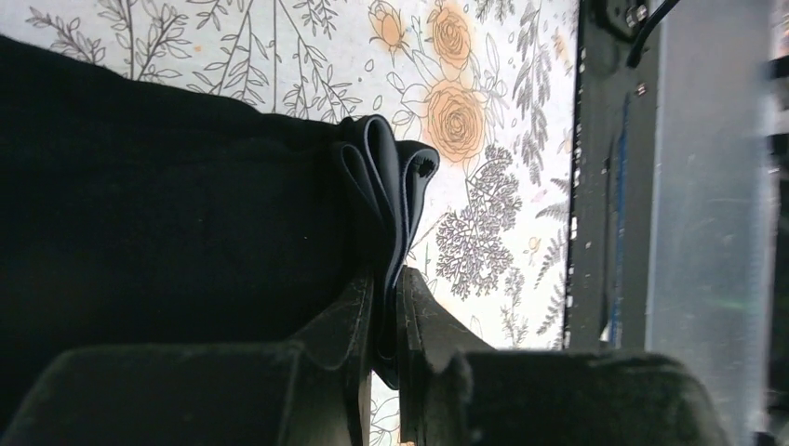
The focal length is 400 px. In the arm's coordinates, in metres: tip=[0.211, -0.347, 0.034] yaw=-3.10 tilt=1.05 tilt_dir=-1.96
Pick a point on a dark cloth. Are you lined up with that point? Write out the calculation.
Dark cloth: at (181, 234)
Going straight down, the gripper lands at: (366, 274)
Offset right in the picture ≈ -0.068 m
Offset up in the picture ≈ 0.015 m
Picture right, in the arm's axes = (cos(yaw), sin(yaw)) = (cos(-3.10), sin(-3.10)) = (-0.999, -0.042)
Picture up, in the arm's axes = (-sin(yaw), cos(yaw)) = (0.042, -0.999)
Move = offset right · picture right + offset up · picture up = -0.068 · (-0.999, -0.042) + 0.015 · (0.042, -0.999) = (0.069, -0.012) m
Target = tip + move = (0.211, -0.347) + (0.069, -0.012) = (0.280, -0.359) m
Distance to move = √(0.069² + (-0.012)²) = 0.070 m
Lined up (within 0.02 m)? 0.070 ≥ 0.02, so no
